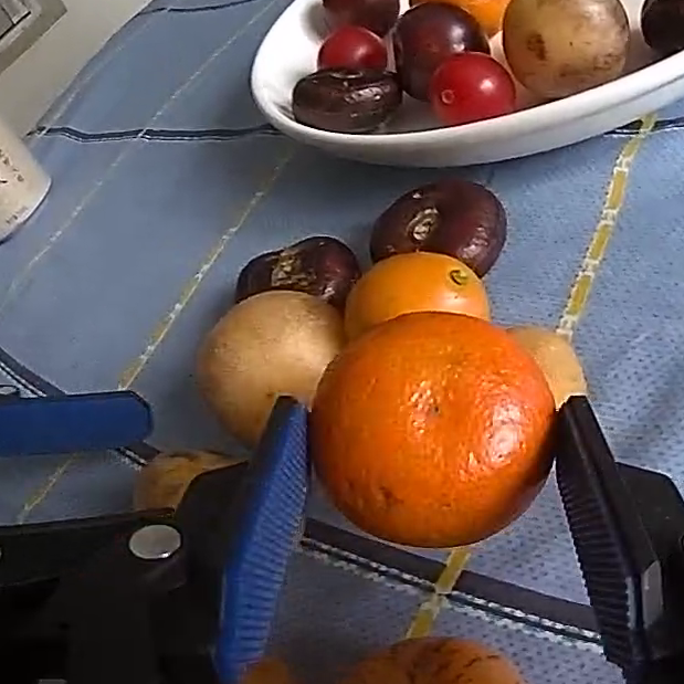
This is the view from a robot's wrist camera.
Asked which side of the small tan round fruit at (274,344) the orange fruit at (433,413) is on, which answer would be the truth, right or left?
[A] right [B] left
-> [A]
If the orange fruit at (433,413) were moved to the other side of the small tan round fruit at (274,344), which way would it travel in the picture, right or left?
[A] right [B] left
-> [B]
